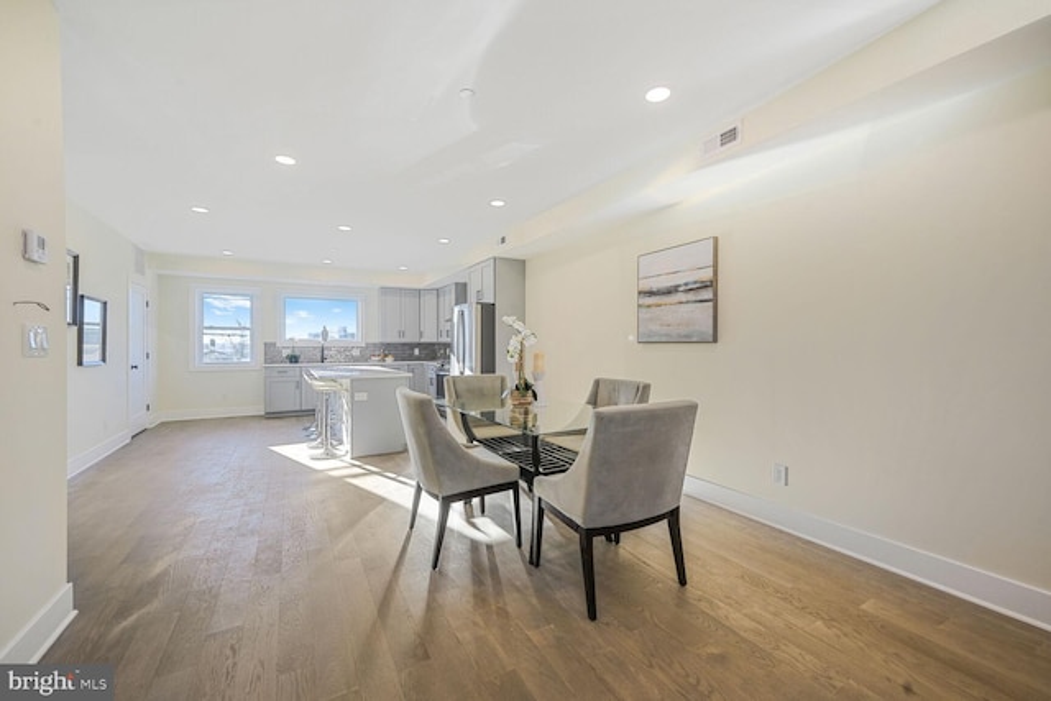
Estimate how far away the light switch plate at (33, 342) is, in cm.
159.8
